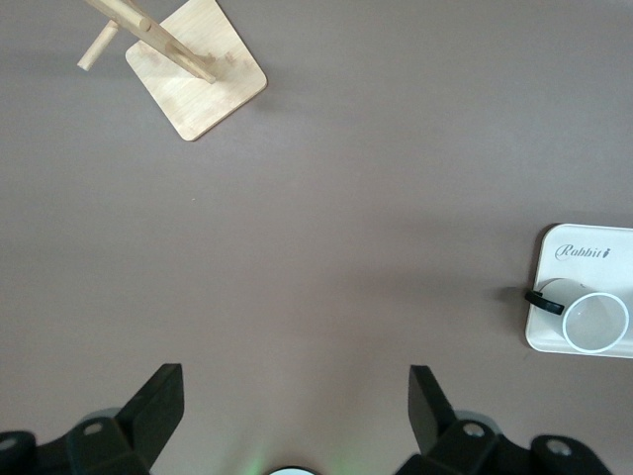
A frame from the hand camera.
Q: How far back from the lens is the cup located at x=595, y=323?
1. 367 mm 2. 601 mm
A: 2
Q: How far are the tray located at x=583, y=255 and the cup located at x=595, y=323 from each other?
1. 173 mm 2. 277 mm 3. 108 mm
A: 3
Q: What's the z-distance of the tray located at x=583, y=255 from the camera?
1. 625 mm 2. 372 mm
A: 1
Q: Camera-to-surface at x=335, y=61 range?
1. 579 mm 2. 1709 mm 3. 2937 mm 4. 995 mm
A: 1
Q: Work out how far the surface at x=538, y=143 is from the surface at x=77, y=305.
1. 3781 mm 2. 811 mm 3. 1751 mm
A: 2
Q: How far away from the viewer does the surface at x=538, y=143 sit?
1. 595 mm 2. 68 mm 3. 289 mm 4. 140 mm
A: 1
